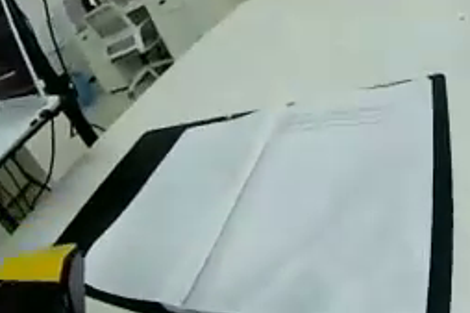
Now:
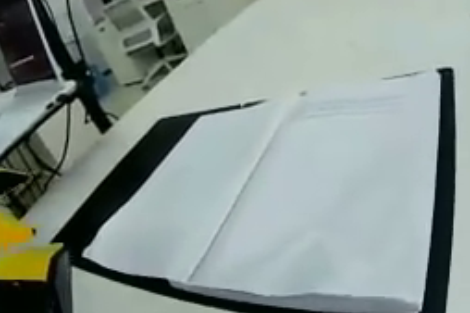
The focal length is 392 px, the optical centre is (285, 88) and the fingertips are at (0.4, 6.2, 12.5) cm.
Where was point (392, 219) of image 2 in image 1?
[390, 237]
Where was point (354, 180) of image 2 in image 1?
[349, 196]
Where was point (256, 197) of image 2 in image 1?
[249, 214]
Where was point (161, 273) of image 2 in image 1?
[155, 296]
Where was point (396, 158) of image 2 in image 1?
[390, 170]
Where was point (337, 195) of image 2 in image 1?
[332, 212]
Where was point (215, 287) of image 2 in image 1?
[211, 311]
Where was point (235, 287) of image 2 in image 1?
[232, 311]
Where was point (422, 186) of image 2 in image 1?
[418, 199]
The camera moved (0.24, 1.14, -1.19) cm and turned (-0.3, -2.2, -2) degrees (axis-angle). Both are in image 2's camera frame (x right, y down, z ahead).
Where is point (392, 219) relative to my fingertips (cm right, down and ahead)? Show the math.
Match in image 1: (390, 237)
Lens distortion: too large to triangulate
Depth: about 27.4 cm
Right of the camera: about 8.0 cm
Down from the camera: about 9.9 cm
From the fingertips = (right, down, depth) - fingertips = (8.0, 9.9, 27.4) - (0.4, 6.2, 12.5) = (7.6, 3.7, 14.9) cm
Would the fingertips close on that exact spot? no
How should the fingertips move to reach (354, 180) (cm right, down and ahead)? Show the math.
Match in image 1: (349, 196)
Lens distortion: too large to triangulate
Depth: about 33.2 cm
Right of the camera: about 6.0 cm
Down from the camera: about 8.1 cm
From the fingertips = (right, down, depth) - fingertips = (6.0, 8.1, 33.2) - (0.4, 6.2, 12.5) = (5.6, 1.9, 20.7) cm
Would the fingertips close on that exact spot? no
